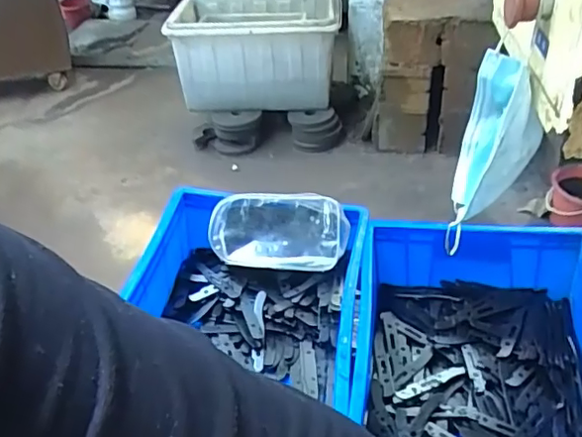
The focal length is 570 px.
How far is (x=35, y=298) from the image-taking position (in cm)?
19.2

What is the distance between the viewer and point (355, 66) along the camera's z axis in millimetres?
2525

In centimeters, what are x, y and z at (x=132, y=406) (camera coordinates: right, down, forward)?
(-5.7, 6.7, 19.9)

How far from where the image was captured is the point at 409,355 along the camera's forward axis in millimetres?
747

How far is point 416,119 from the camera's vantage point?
214.2 cm

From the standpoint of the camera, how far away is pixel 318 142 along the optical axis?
2289 millimetres

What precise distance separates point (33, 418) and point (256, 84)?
2.14m

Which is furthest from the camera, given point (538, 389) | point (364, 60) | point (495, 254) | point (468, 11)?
point (364, 60)

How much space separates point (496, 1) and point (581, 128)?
0.885 ft

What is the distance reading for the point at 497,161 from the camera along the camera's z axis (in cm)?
52.1

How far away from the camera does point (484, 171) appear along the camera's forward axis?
530mm

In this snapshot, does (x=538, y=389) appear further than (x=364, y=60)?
No

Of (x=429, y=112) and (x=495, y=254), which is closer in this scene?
(x=495, y=254)

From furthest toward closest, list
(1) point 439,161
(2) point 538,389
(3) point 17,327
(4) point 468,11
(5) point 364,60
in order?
1. (5) point 364,60
2. (1) point 439,161
3. (4) point 468,11
4. (2) point 538,389
5. (3) point 17,327

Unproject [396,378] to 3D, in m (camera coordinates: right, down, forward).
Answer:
(0.133, 0.201, 0.711)

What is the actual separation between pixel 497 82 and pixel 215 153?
6.273 feet

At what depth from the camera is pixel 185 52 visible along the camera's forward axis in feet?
7.52

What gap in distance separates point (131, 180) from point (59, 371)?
226.1cm

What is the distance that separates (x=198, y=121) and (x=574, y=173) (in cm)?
143.9

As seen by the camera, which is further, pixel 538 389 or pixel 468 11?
pixel 468 11

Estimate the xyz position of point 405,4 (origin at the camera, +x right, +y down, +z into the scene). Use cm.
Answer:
(40.4, -75.6, 202.4)

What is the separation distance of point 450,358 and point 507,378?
0.235ft

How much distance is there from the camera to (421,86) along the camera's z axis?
204.8 centimetres
